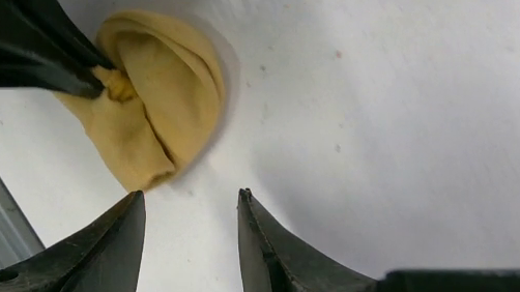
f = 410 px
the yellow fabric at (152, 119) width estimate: 7 cm
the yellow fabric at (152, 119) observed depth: 19 cm
